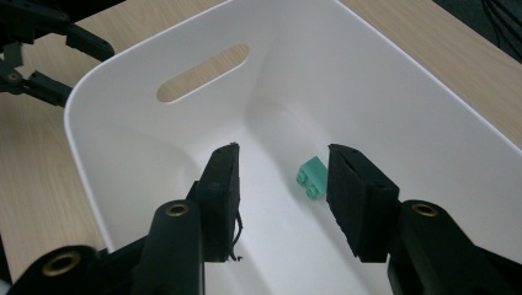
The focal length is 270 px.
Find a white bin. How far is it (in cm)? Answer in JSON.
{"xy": [326, 87], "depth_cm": 23.5}
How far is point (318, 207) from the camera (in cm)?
26.2
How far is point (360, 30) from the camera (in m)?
0.17
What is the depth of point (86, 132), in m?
0.15
